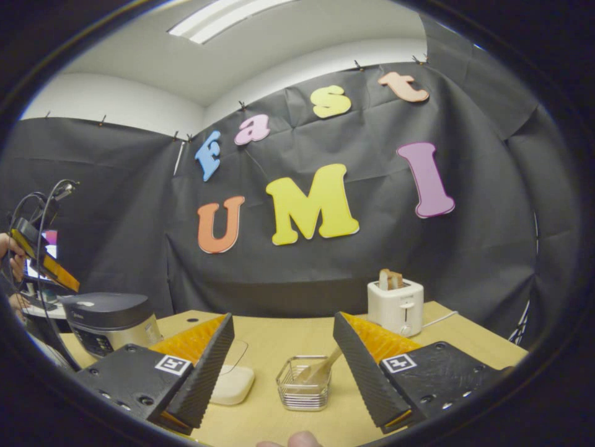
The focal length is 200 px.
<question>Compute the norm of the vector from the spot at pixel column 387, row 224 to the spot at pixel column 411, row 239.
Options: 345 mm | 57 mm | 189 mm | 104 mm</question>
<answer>104 mm</answer>
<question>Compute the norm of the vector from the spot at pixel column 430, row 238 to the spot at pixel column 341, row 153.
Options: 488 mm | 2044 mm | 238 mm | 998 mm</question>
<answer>488 mm</answer>
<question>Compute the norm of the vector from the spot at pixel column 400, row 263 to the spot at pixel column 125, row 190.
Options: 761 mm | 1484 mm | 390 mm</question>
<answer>1484 mm</answer>
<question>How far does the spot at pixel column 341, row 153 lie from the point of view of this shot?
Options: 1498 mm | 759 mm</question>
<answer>759 mm</answer>
